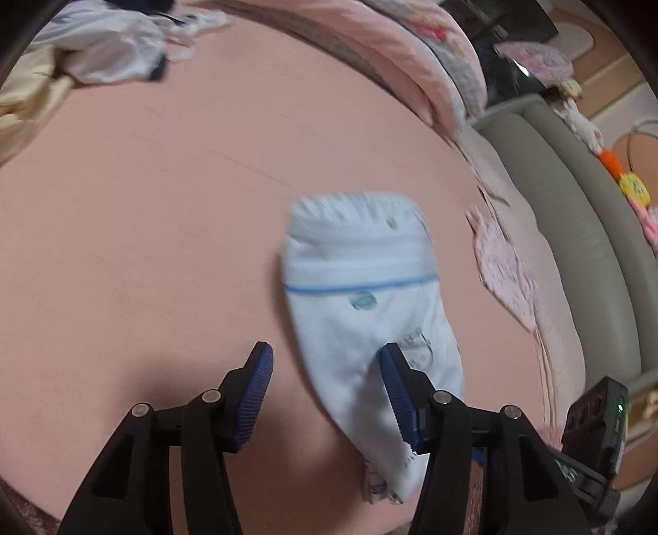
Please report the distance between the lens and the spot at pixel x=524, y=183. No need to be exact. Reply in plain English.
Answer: About 789 mm from the camera.
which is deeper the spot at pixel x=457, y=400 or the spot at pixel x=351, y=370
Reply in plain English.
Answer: Looks like the spot at pixel x=351, y=370.
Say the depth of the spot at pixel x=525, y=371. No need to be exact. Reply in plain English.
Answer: Around 346 mm.
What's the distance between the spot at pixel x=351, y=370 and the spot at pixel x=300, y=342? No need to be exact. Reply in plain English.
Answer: Roughly 30 mm in a straight line.
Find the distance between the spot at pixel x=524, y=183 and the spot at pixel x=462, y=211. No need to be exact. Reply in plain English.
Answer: Estimated: 791 mm.
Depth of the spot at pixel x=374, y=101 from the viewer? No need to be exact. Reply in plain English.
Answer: 417 mm, roughly.
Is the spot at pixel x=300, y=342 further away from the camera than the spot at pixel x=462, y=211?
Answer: no
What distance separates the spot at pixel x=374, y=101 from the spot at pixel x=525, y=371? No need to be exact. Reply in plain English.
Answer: About 608 mm, straight-line.
